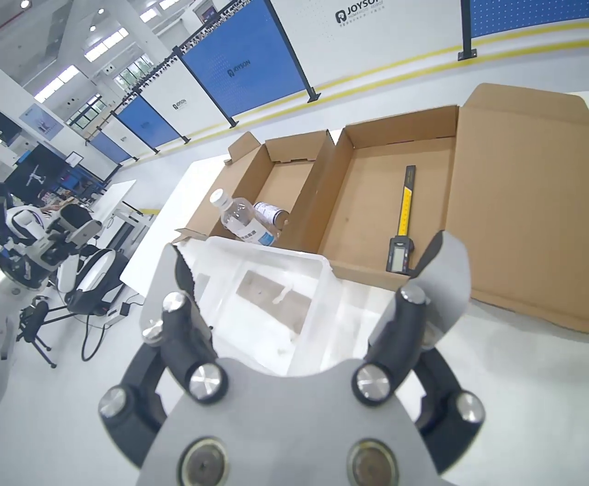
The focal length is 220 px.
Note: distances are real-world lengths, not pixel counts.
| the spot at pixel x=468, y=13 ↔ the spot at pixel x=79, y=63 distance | 7345 millimeters |
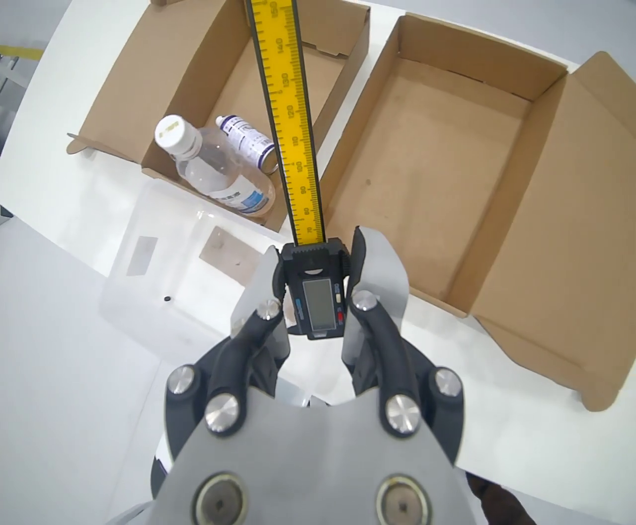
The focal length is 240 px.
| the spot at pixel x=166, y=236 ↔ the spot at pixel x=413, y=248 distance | 360 millimeters |
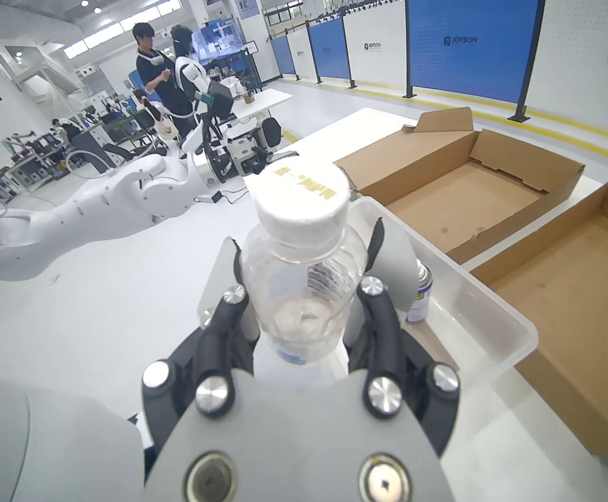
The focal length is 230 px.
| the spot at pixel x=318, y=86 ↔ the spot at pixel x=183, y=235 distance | 4565 millimeters |
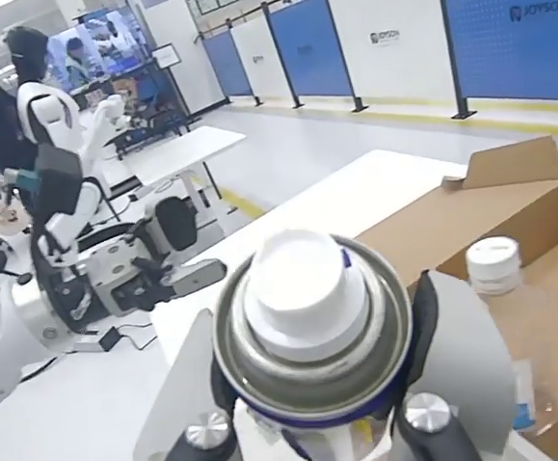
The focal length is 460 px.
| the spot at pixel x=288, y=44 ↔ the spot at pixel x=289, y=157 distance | 1771 millimeters |
